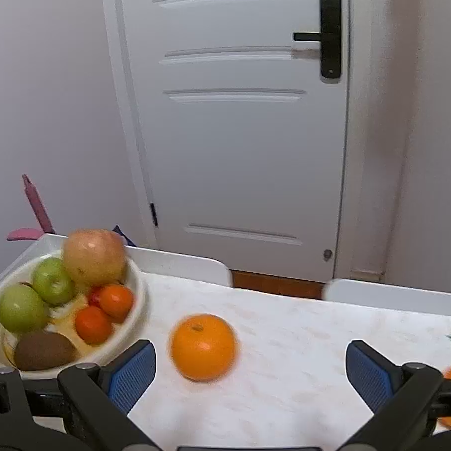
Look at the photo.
[INFO] the white bowl depth (from camera): 347 mm
[INFO] the orange located at (x=202, y=339) span across: 57 mm
[INFO] dist the white bowl located at (x=0, y=337) to the orange located at (x=202, y=339): 246 mm
[INFO] estimated depth of the orange located at (x=202, y=339): 306 mm
